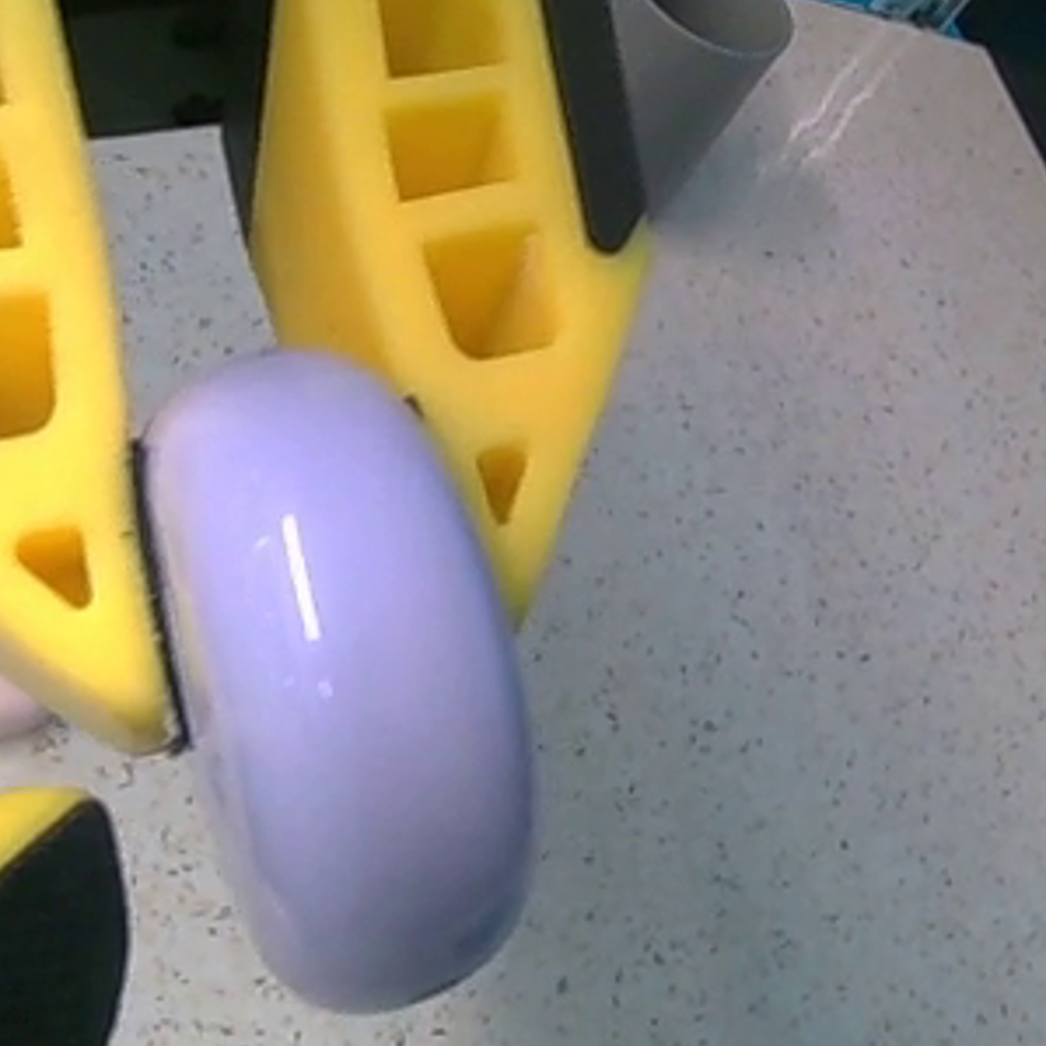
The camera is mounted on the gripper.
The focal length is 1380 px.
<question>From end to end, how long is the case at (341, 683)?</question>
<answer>4.5 centimeters.</answer>
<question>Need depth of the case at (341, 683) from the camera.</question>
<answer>8.5 centimeters.</answer>
